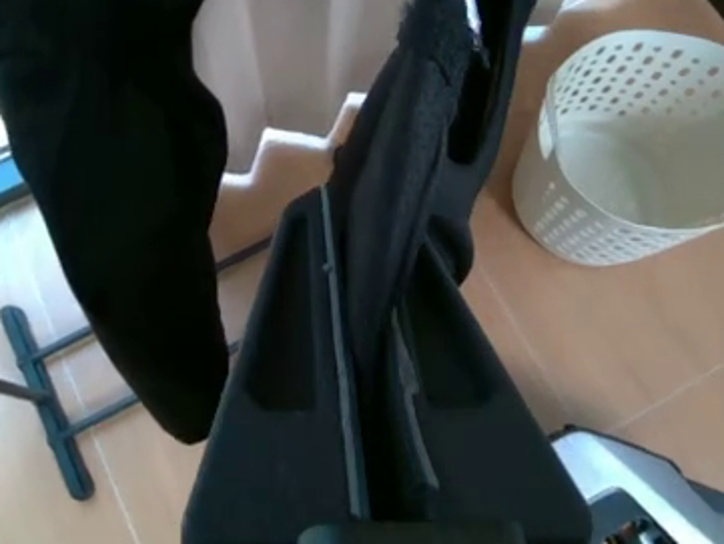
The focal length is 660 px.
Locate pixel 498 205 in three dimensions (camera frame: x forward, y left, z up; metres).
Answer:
(1.423, -0.288, 0.144)

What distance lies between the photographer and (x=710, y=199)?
1.319 m

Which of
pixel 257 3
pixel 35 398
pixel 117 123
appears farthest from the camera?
pixel 35 398

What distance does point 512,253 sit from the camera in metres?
1.391

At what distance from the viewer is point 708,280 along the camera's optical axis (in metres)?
1.391

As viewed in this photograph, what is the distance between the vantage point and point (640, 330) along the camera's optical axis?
1.350 meters

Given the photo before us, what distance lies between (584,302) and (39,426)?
110.8 cm

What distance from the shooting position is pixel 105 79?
297 millimetres

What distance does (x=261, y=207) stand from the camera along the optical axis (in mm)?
1372

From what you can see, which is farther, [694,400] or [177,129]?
[694,400]

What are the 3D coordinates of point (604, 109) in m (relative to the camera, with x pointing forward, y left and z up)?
(1.398, -0.505, 0.343)

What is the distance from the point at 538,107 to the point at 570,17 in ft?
0.911

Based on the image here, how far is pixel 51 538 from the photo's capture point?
45.31 inches

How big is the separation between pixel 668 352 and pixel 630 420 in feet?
0.532

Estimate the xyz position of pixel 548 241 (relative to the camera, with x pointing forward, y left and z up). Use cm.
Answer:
(133.5, -36.7, 6.2)

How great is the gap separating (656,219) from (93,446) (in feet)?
3.977

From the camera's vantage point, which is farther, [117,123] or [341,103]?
[341,103]

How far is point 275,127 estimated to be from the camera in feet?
4.491

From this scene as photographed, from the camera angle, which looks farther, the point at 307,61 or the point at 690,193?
the point at 690,193

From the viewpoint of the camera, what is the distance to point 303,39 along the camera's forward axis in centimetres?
101.2

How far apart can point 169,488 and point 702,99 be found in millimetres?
1235

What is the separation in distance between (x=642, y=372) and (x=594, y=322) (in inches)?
4.98

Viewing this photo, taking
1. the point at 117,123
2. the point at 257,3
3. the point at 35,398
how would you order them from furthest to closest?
the point at 35,398
the point at 257,3
the point at 117,123
